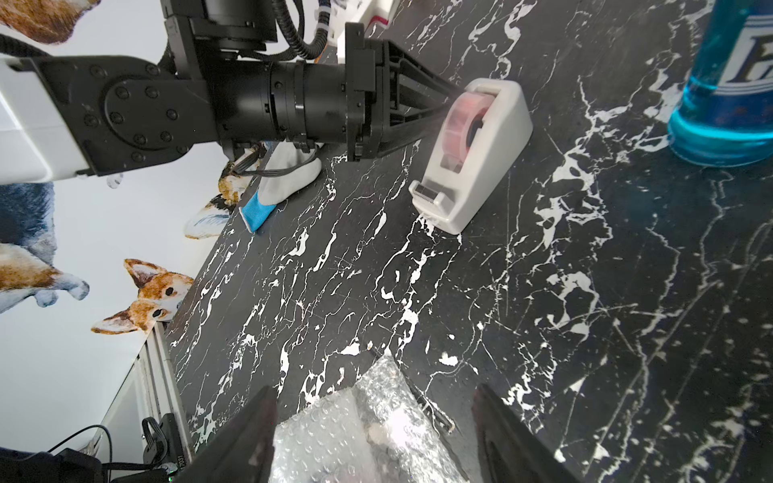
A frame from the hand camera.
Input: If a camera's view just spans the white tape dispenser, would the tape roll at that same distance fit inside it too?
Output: yes
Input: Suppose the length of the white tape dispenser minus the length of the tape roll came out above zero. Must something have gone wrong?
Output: no
